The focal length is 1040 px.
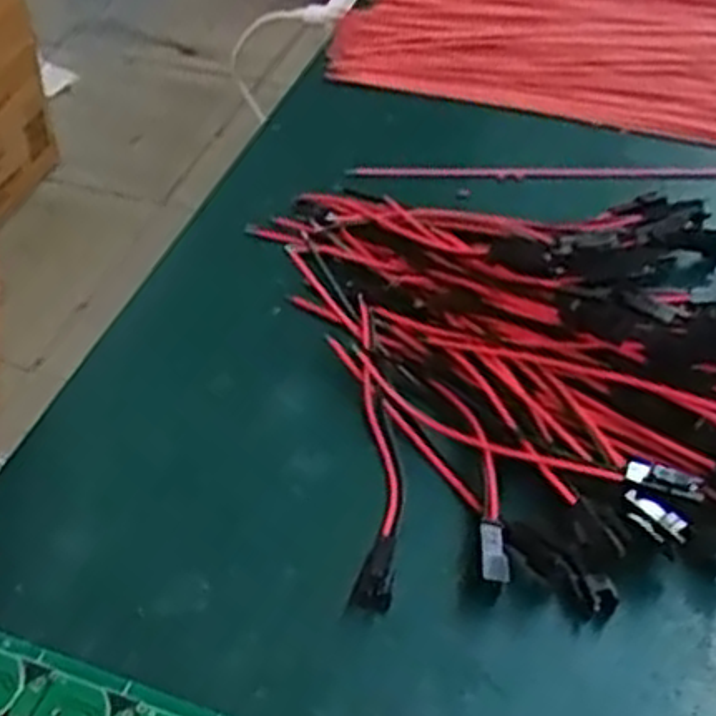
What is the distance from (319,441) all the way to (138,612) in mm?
74

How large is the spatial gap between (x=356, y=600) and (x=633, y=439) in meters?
0.085

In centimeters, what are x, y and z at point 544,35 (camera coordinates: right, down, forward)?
(7.2, -12.5, 45.2)

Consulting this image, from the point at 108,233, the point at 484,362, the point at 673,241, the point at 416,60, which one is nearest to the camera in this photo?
the point at 484,362

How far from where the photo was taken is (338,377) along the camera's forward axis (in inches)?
12.16

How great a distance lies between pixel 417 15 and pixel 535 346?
218 mm

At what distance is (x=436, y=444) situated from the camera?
29.0cm

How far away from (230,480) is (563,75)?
9.31 inches

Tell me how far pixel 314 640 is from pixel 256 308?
0.414ft

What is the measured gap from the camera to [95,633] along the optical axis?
0.782 feet

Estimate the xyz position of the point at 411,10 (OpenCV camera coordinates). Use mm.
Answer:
(20, -141, 468)

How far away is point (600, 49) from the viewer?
1.451 feet

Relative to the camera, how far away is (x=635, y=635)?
0.252m

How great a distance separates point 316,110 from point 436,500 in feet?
0.645

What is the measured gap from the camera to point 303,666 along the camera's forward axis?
0.789 ft

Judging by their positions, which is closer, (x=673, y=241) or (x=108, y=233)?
(x=673, y=241)

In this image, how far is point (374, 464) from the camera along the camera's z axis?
0.287m

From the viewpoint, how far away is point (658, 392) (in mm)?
277

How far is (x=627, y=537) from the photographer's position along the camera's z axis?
260mm

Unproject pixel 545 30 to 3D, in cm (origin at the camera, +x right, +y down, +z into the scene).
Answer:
(7.3, -12.7, 45.4)

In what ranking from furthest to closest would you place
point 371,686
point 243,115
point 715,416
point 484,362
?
point 243,115, point 484,362, point 715,416, point 371,686

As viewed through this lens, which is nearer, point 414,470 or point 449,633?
point 449,633

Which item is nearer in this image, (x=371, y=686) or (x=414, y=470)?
(x=371, y=686)
